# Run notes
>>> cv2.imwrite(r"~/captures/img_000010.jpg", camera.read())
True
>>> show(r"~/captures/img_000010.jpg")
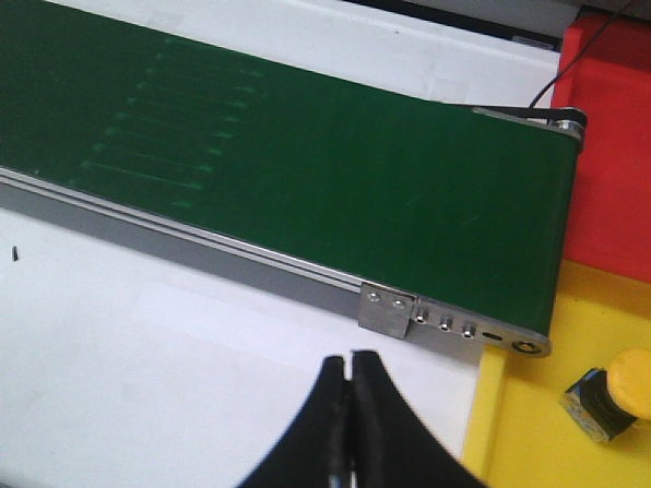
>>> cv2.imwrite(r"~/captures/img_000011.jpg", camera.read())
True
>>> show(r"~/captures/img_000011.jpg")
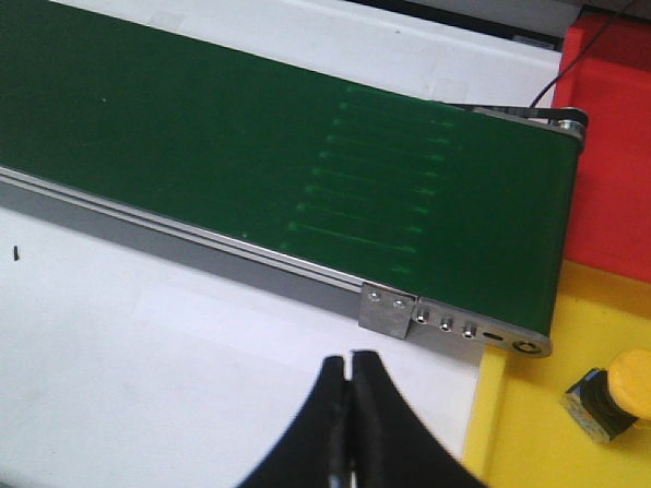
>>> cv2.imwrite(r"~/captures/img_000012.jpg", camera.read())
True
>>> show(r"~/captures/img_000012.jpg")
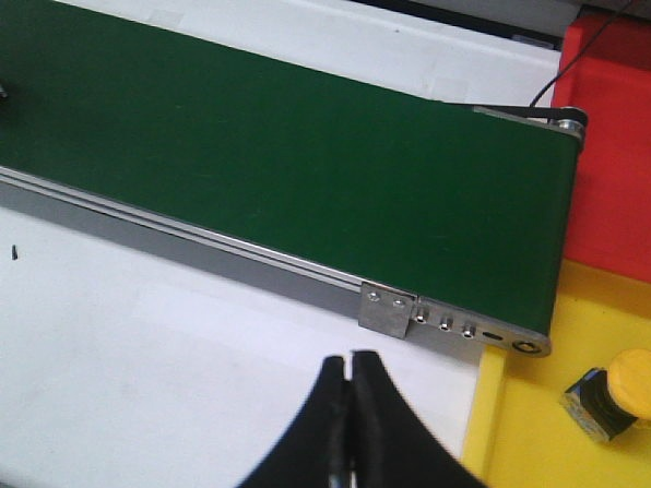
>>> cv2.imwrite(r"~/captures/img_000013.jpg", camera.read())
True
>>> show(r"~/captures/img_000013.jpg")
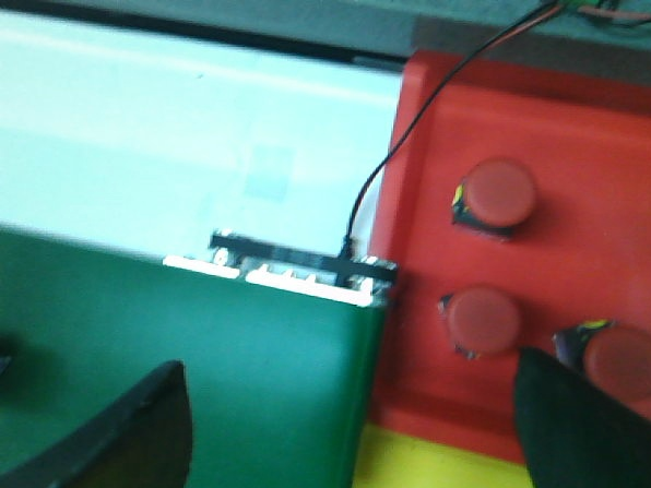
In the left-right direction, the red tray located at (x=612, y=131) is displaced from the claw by 16.7cm right.
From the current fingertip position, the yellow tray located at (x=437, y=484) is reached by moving 5.2cm right, 18.3cm down and 16.5cm forward.
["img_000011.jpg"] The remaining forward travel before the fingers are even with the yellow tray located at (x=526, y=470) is 17.1cm.
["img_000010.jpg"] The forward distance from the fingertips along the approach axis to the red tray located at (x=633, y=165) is 34.9cm.
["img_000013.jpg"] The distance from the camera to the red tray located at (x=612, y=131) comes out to 35.1cm.
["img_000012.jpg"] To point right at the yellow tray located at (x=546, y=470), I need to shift 12.0cm right and 17.5cm down.
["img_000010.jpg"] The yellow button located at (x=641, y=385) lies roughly 23.3cm from the fingertips.
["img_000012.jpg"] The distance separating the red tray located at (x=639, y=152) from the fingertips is 43.2cm.
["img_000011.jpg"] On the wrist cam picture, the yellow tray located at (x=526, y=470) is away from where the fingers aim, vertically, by 17.6cm down.
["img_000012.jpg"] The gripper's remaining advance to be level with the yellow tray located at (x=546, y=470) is 16.9cm.
